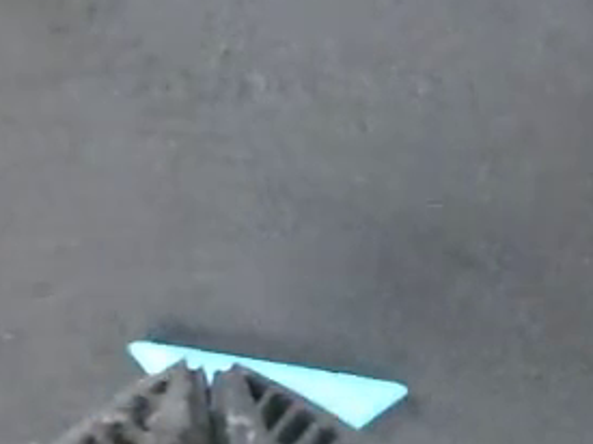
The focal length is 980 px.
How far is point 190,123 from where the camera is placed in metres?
0.178

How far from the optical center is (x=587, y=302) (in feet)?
0.590

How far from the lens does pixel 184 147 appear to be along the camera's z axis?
177 millimetres

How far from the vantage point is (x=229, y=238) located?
0.176m

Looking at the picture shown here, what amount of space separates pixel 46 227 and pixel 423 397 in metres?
0.074

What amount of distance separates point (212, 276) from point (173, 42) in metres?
0.043

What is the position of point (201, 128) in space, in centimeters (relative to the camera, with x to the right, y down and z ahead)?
(-1.7, -1.7, 17.8)

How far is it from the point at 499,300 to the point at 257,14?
6.9 cm

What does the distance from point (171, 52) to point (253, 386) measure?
0.247 ft

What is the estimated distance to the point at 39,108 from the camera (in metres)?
0.176

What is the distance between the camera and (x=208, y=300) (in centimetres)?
17.5

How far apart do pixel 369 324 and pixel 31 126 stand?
0.070m

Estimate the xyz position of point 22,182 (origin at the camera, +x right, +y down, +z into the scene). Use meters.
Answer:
(-0.049, -0.007, 0.175)

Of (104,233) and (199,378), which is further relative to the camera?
(104,233)

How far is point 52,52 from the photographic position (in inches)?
6.97

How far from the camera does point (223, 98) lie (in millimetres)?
179

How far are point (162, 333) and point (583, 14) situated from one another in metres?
0.098

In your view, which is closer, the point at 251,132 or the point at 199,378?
the point at 199,378

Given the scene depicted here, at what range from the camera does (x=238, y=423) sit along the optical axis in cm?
11.8

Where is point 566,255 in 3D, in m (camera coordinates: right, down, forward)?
(0.050, 0.006, 0.180)
